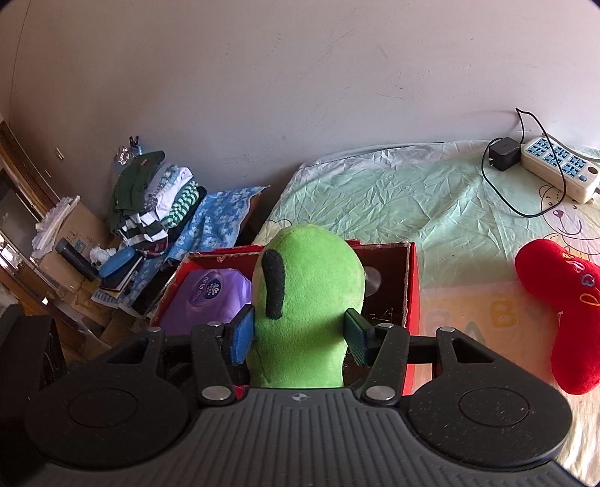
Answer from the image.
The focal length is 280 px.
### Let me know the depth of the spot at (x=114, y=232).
65.3 centimeters.

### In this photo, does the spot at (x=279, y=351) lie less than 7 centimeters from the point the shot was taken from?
No.

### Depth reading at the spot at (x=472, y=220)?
36.1 centimeters.

